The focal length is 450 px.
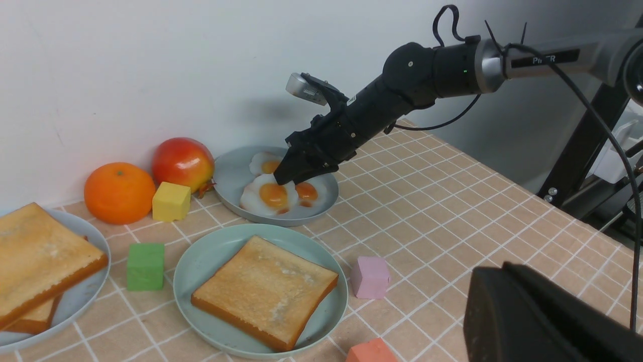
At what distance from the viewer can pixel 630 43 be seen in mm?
376

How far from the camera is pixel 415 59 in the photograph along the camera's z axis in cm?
50.4

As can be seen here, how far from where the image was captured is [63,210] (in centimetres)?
55.3

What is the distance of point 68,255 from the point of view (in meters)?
0.448

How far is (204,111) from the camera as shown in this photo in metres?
0.623

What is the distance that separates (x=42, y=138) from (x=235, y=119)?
251 millimetres

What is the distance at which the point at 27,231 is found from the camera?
0.463 meters

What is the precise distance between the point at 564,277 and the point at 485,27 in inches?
22.26

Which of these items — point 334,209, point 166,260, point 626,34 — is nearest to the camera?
point 626,34

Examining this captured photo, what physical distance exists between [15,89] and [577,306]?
0.520 meters

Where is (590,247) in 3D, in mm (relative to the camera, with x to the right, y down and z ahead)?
(450, 103, 774)

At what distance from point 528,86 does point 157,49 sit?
43.90 inches

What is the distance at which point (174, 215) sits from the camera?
56.9 centimetres

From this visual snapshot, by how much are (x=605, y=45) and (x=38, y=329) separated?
1.833 feet

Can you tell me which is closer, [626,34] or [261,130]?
[626,34]

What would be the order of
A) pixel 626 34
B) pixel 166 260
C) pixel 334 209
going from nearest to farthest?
pixel 626 34 < pixel 166 260 < pixel 334 209

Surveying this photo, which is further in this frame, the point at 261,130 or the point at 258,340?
the point at 261,130

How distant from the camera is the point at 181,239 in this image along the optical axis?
0.561m

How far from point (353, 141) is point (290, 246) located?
0.157 m

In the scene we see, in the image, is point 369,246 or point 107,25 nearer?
point 107,25

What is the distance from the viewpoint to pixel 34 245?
450mm

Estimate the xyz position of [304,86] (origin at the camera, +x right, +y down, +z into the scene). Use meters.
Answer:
(-0.027, -0.131, 0.591)

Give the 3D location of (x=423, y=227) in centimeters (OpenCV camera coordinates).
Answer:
(15.9, 6.5, 72.8)
